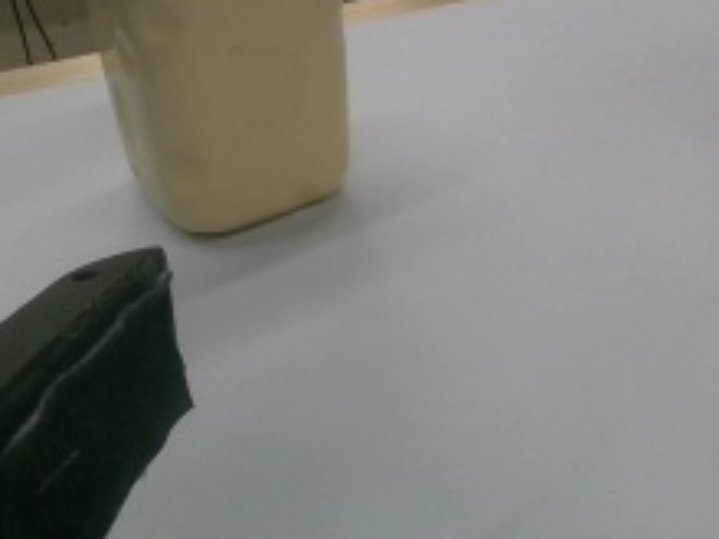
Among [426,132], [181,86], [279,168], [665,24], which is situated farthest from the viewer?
[665,24]

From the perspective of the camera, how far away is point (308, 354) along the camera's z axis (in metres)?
0.245

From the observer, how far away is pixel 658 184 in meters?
0.319

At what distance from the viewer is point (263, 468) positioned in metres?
0.210

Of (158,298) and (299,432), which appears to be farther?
(299,432)

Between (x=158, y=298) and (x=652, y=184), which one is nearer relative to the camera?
(x=158, y=298)

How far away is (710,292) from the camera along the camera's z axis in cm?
25.9

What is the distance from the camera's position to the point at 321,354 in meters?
0.244

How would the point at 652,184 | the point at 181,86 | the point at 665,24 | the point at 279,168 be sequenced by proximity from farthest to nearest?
the point at 665,24, the point at 652,184, the point at 279,168, the point at 181,86

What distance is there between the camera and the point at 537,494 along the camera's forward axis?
0.197m

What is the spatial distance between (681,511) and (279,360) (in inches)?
5.16

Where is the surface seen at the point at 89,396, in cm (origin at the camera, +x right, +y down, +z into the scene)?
(-2.8, 1.3, 7.8)

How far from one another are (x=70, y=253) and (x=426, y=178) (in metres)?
0.155

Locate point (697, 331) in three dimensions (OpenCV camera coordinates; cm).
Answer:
(12.1, 2.2, 24.3)

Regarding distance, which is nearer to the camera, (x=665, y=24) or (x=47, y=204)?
(x=47, y=204)

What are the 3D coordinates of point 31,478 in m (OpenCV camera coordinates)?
(-0.030, 0.019, 0.069)

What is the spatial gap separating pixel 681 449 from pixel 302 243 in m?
0.162

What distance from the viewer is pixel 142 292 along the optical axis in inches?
3.52

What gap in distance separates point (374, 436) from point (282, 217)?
4.85 inches

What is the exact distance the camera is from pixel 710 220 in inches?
11.63

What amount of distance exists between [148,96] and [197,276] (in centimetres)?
6.9

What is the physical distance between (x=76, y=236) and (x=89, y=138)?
3.49 inches

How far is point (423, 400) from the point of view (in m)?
0.227
